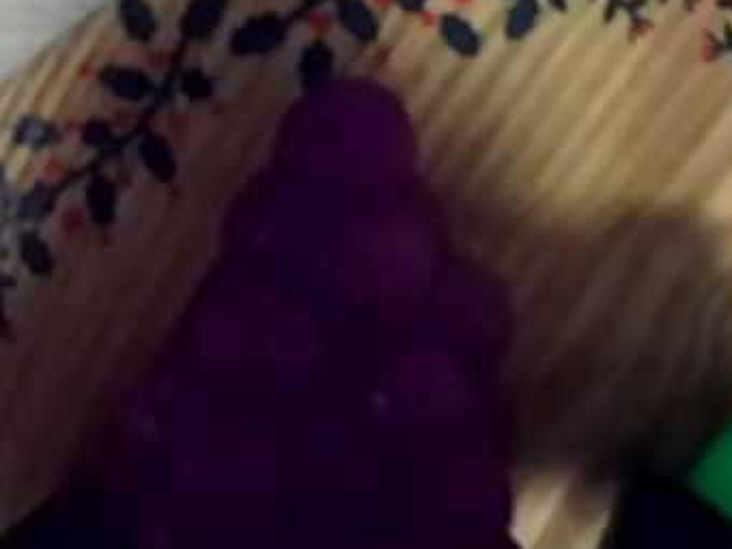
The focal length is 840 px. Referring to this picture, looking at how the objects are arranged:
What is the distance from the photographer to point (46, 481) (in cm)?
13.3

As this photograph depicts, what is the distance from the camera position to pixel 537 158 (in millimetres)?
133

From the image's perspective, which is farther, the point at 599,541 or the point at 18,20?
the point at 599,541

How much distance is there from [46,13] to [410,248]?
69 mm

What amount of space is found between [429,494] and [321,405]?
1.7cm

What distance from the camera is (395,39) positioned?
4.87 inches

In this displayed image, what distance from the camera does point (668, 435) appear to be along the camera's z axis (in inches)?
5.92

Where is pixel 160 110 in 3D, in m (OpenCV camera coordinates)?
(-0.031, -0.024, 0.121)

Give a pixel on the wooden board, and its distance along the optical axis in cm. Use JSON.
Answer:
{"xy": [670, 188], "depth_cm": 13.7}

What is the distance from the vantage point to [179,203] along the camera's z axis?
4.92 inches

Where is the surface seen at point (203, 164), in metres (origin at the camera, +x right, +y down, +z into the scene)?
(-0.024, -0.017, 0.124)

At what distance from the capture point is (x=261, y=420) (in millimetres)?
100

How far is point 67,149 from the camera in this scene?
120mm

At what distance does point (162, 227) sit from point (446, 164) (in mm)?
45

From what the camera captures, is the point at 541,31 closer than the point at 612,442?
Yes

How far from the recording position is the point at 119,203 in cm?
12.4

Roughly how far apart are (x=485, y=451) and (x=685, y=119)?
69 millimetres

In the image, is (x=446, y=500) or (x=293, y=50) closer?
(x=446, y=500)
